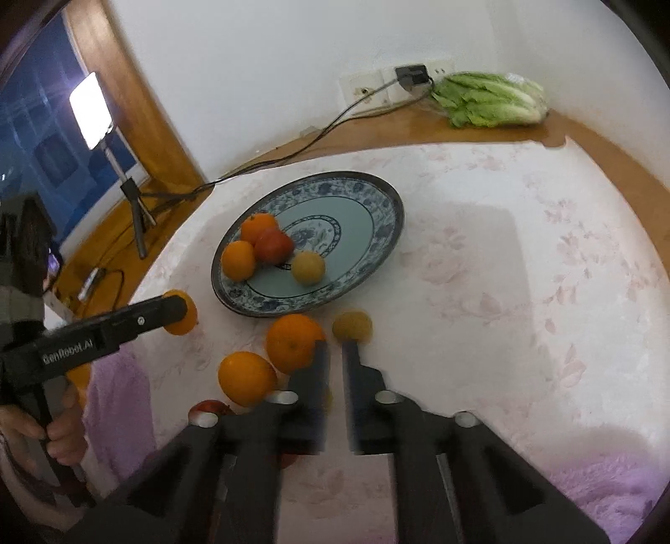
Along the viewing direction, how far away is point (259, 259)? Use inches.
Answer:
about 7.9 inches
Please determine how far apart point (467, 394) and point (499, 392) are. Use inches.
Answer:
about 0.7 inches
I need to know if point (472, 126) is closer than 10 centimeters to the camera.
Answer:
no
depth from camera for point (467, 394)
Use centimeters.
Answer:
about 11.3 centimeters
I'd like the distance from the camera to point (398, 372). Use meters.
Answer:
about 0.134 meters
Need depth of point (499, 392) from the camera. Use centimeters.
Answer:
about 10.7 centimeters
